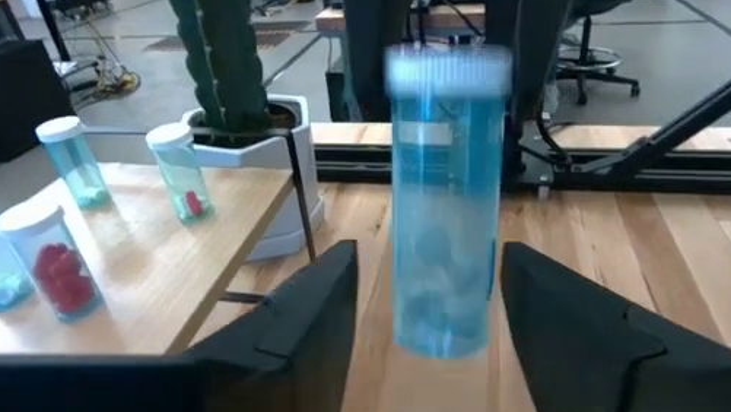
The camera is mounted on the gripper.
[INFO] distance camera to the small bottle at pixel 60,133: 12 in
